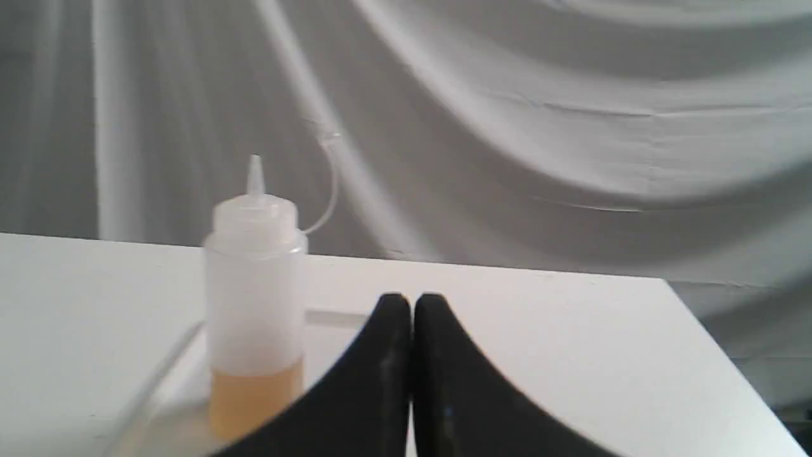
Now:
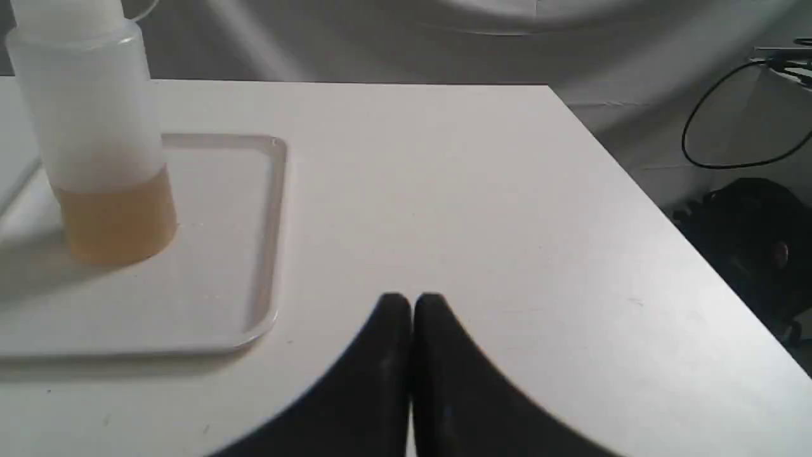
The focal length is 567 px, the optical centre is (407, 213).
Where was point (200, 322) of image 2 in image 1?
out of view
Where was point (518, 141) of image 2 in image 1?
[634, 340]
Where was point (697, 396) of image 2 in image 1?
out of view
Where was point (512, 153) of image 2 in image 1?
[628, 354]
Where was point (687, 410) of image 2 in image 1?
out of view
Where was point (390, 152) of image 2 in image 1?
[502, 342]
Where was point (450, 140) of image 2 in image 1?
[563, 334]
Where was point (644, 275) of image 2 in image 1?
out of view
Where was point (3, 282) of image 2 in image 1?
[153, 450]
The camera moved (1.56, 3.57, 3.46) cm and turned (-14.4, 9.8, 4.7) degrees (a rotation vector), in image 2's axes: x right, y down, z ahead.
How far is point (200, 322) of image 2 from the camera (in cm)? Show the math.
In image 1: out of view, so can't triangulate
Estimated depth ≈ 31.8 cm
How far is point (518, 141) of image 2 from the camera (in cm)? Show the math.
In image 1: (634, 340)
Lens distortion: small
With the camera's turn undone = (634, 340) rotated by (14.4, -9.8, -4.7) degrees = (527, 179)
Shift in y = 179 - 141 = 38 px
Pixels from centre = 179 - 213 = -34 px
Depth = (focal length * move down - pixels from centre * move ahead) / shift = (567 * 3.57 - (-34) * 3.46) / 38 = (2024.19 - (-117.64)) / 38 = 2141.83 / 38 = 56.4 cm
